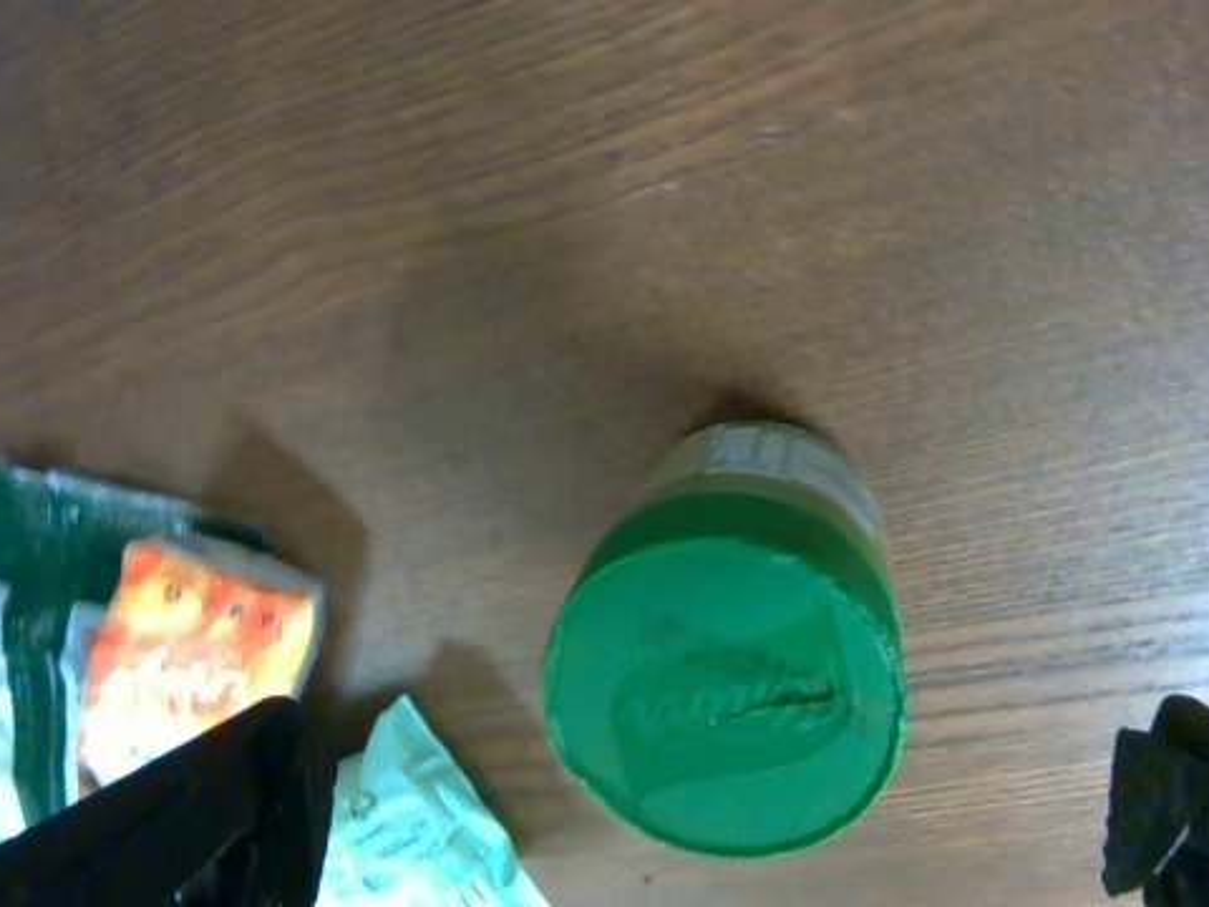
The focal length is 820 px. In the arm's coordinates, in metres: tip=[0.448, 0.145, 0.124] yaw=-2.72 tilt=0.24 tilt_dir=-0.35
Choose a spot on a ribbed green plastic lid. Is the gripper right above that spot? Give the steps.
Ribbed green plastic lid: pixel (726, 701)
Spot straight below the gripper: (723, 592)
Error right in the image: about 0.001 m
Error up in the image: about -0.020 m
Image right, in the arm's axes = (cos(yaw), sin(yaw)) = (cos(-2.72), sin(-2.72)) = (-0.912, -0.409)
Image up, in the arm's axes = (-sin(yaw), cos(yaw)) = (0.409, -0.912)
Move = error right * image right + error up * image up = 0.001 * (-0.912, -0.409) + (-0.020) * (0.409, -0.912) = (-0.009, 0.018) m
New position = tip + move = (0.448, 0.145) + (-0.009, 0.018) = (0.439, 0.163) m
Distance to move = sqrt((-0.009)^2 + 0.018^2) = 0.02012 m
Lined up (within 0.02 m)? 0.02012 >= 0.02, so no
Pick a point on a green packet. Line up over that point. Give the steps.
Green packet: pixel (6, 532)
Spot straight below the gripper: (723, 592)
Error right in the image: about -0.243 m
Error up in the image: about -0.037 m (measured parallel to the ground, though from here the point appears above the landing spot)
Image right, in the arm's axes = (cos(yaw), sin(yaw)) = (cos(-2.72), sin(-2.72)) = (-0.912, -0.409)
Image up, in the arm's axes = (-sin(yaw), cos(yaw)) = (0.409, -0.912)
Move = error right * image right + error up * image up = -0.243 * (-0.912, -0.409) + (-0.037) * (0.409, -0.912) = (0.206, 0.133) m
New position = tip + move = (0.448, 0.145) + (0.206, 0.133) = (0.654, 0.278) m
Distance to move = sqrt(0.206^2 + 0.133^2) = 0.245 m
Lined up before moving (within 0.02 m)? 0.245 >= 0.02, so no
